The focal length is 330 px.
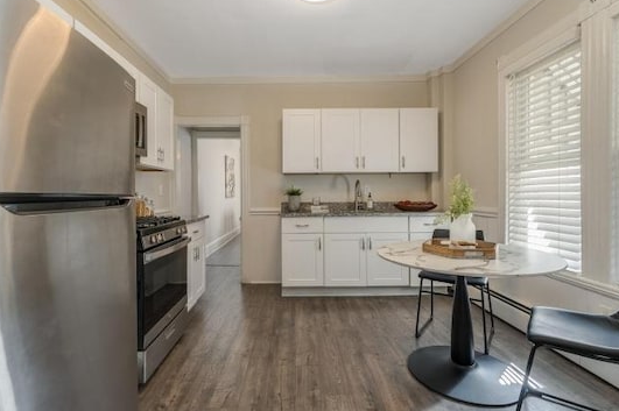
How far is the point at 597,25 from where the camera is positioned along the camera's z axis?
6.75ft

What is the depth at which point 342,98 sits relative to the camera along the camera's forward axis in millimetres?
4139

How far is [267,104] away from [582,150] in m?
3.11

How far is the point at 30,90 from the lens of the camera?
778mm

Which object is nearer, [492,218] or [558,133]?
[558,133]

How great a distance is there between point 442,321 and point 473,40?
8.69 ft

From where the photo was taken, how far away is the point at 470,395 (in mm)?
1907

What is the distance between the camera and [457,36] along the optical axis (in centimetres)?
314

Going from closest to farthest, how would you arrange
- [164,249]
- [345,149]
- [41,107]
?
[41,107], [164,249], [345,149]

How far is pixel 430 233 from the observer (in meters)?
3.73

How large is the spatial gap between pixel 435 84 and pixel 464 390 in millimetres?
3302

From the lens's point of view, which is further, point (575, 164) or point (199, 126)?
point (199, 126)

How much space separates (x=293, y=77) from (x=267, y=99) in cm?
42

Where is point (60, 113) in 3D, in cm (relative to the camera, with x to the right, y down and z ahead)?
(-69, -25, 88)

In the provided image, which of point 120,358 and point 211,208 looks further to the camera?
point 211,208

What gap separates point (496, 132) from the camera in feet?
10.3

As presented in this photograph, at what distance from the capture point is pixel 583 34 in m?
2.15

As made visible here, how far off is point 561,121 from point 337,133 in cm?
207

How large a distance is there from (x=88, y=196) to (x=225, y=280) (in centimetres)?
347

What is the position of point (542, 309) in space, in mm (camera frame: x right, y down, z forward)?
(1272, 565, 1912)

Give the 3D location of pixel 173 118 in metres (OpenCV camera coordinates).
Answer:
(-1.63, -1.04, 3.86)

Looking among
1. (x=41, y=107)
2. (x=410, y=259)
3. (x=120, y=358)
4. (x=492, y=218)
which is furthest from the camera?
(x=492, y=218)

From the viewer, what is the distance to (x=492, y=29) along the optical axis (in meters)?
3.02
